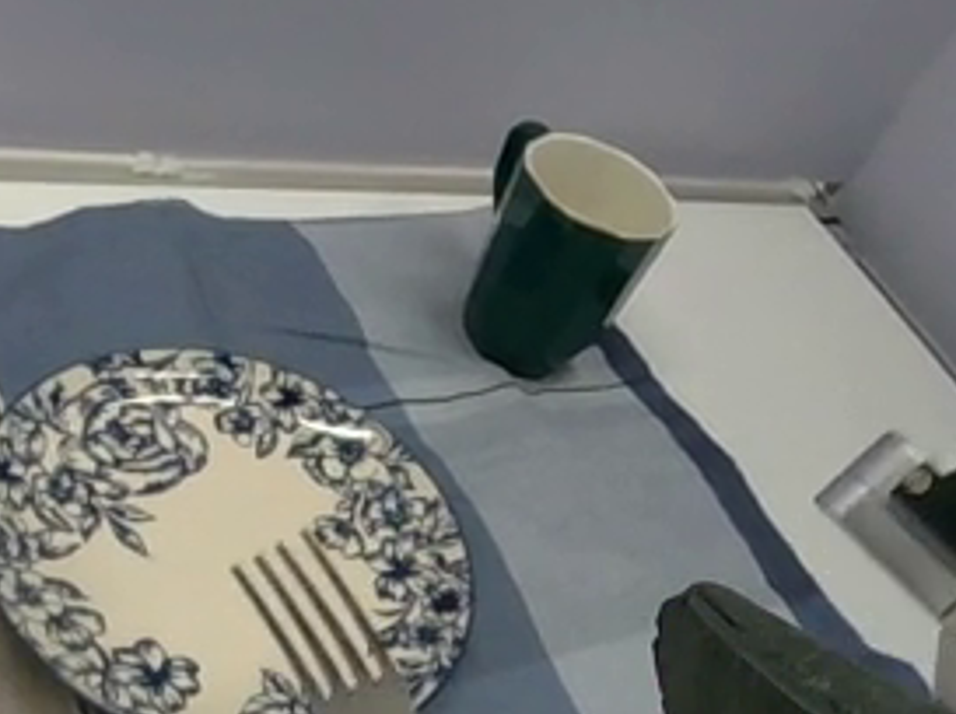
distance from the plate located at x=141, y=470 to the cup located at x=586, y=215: 27 centimetres
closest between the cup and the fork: the fork
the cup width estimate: 8 centimetres
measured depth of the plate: 60 centimetres
